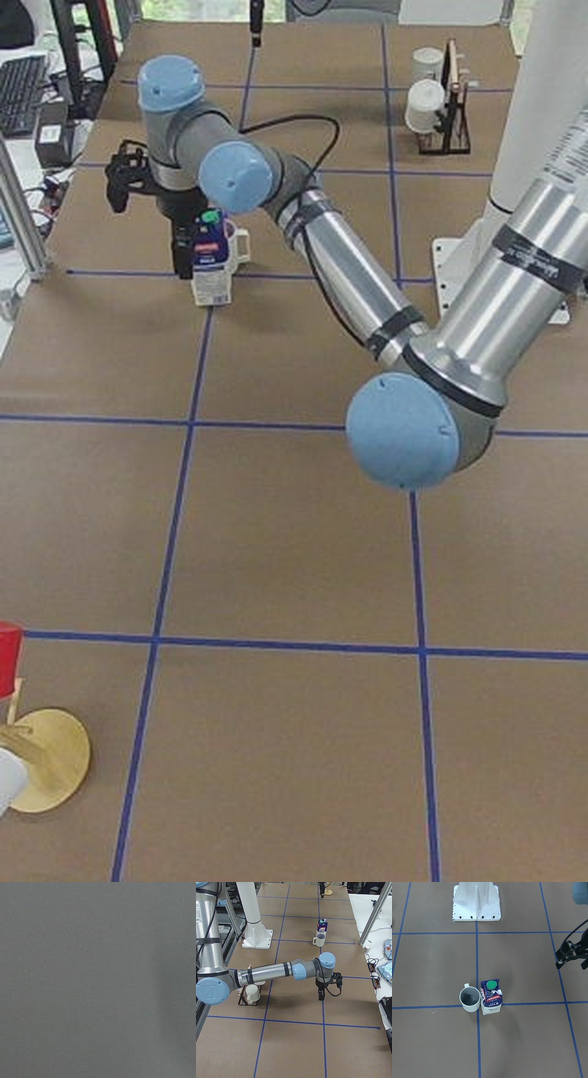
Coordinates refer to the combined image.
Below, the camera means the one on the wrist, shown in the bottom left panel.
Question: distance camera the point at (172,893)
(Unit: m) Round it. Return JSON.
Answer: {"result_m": 0.44}

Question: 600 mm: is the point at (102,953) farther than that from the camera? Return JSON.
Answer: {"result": false}

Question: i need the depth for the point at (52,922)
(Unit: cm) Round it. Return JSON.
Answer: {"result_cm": 43}

